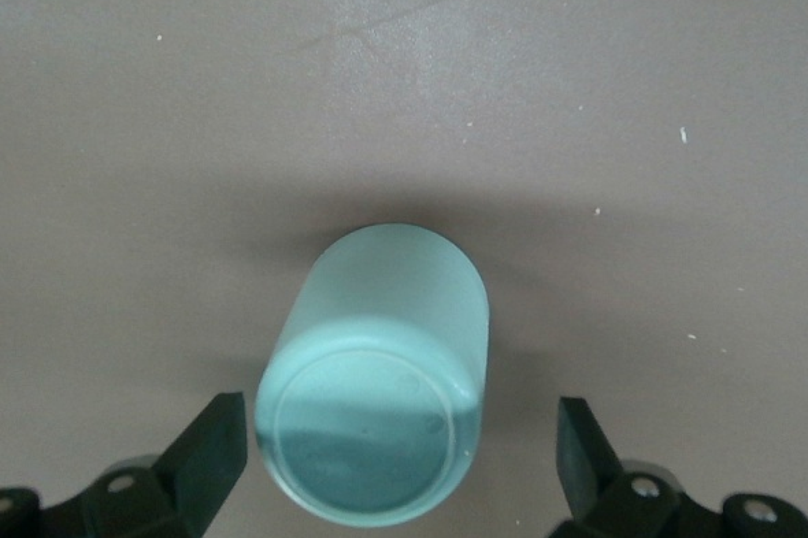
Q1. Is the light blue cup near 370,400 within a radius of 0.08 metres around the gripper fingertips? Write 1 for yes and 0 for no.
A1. 1

